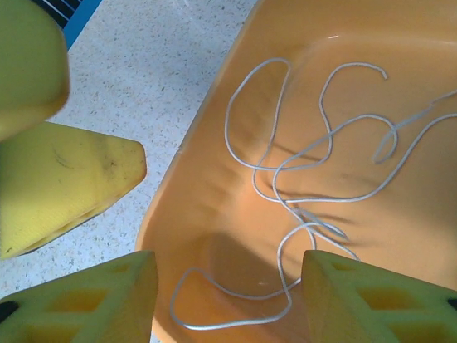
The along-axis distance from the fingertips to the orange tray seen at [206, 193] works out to 115 millimeters.
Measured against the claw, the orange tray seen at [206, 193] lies left.
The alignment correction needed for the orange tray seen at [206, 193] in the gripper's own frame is 14 millimeters to the left and 53 millimeters down.
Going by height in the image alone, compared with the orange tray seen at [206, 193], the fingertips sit lower.
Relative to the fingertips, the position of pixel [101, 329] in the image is lower.
